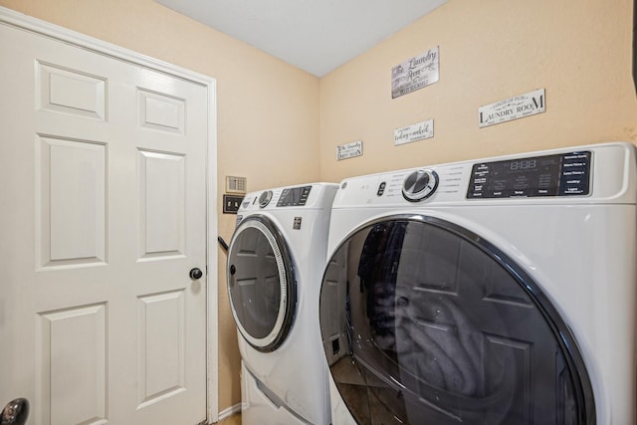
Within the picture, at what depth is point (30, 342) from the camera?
1.10 m

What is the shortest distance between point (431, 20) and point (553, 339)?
62.3 inches

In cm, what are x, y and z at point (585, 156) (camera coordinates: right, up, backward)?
(51, 11, -54)

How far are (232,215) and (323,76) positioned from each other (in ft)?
4.18

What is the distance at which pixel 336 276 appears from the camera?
2.91ft

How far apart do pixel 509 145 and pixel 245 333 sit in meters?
1.44

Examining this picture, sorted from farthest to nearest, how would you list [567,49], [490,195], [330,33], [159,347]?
[330,33] > [159,347] > [567,49] > [490,195]

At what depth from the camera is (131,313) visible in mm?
1316

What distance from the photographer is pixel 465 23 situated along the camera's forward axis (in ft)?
4.45

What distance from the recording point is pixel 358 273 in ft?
2.73

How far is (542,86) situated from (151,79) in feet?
5.74

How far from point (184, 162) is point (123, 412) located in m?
1.21

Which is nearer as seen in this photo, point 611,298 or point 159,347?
point 611,298

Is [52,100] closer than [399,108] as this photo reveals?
Yes

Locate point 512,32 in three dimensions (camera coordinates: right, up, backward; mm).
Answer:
(831, 774, -1214)

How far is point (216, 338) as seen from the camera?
1.58 metres

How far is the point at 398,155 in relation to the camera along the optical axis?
5.41 ft

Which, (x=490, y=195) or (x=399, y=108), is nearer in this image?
(x=490, y=195)

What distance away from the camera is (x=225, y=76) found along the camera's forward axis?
1.66 metres

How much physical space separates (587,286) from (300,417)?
1018 millimetres

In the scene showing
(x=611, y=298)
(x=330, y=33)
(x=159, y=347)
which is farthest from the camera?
(x=330, y=33)

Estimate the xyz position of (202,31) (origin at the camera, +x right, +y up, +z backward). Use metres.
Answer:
(-0.64, 1.01, -1.57)

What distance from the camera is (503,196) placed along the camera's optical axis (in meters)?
0.60
